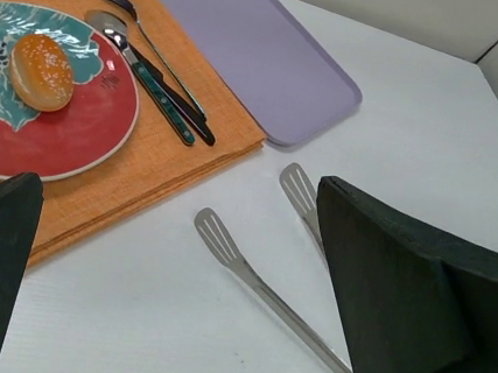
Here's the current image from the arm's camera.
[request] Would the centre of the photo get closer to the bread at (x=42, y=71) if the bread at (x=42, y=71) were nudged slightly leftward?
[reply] no
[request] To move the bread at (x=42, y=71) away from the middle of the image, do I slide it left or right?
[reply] left
